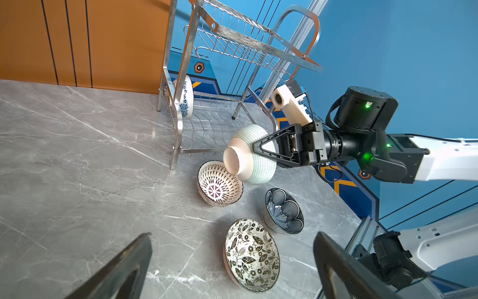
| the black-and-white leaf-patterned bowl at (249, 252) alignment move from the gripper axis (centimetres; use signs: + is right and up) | 3, -26 |
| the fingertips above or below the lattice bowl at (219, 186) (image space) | below |
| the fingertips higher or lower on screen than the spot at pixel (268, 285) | higher |
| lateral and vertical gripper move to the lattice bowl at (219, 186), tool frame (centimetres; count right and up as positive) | -4, -19 |
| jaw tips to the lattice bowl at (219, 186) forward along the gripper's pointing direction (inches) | 11 |
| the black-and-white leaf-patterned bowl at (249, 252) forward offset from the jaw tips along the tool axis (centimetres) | 16 |
